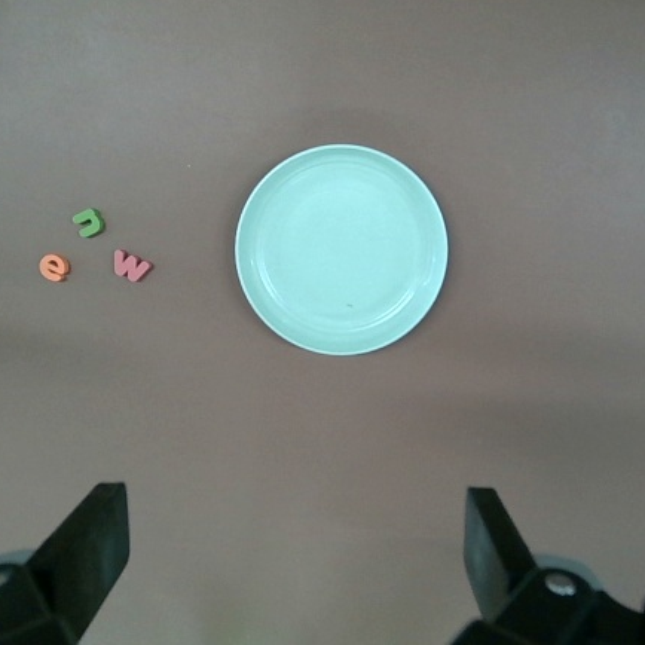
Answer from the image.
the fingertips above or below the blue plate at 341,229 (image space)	Below
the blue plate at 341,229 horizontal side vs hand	Right
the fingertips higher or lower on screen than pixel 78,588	Higher
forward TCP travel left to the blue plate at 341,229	40 centimetres
